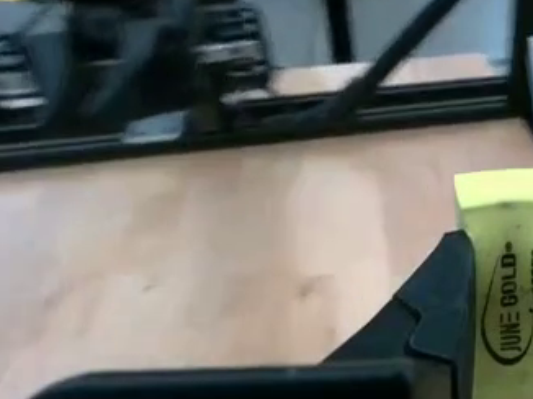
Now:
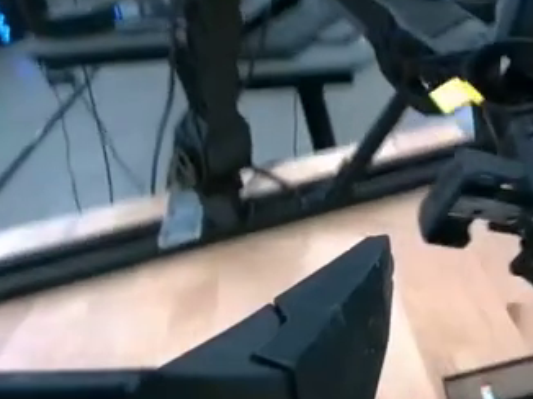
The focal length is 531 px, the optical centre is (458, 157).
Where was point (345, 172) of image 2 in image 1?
[350, 93]
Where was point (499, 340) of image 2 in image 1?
hidden
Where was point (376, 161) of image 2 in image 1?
[384, 86]
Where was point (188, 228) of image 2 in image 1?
[165, 128]
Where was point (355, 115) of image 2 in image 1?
[378, 30]
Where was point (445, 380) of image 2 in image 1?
hidden
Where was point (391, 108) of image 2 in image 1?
[412, 29]
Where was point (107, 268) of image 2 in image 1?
[67, 159]
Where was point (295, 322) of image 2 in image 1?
on the gripper
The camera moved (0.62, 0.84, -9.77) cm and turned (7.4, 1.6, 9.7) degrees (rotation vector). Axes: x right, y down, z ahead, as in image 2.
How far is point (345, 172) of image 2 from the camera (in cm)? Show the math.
Same point in image 1: (350, 93)
Lens distortion: small
Without the rotation = (350, 93) rotated by (-7.4, -1.6, -9.7) degrees = (332, 182)
Disparity in x = 332 - 345 = -13 px
Pixels from centre = 332 - 458 = -126 px
Depth = (focal length * move right - pixels from centre * move ahead) / disparity = (531 * 0.62 - (-126) * (-9.77)) / (-13) = (329.22 - 1231.02) / (-13) = -901.8 / (-13) = 69.4 cm
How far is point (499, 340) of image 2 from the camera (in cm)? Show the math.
Same point in image 1: hidden, so can't triangulate
Depth ≈ 48.8 cm
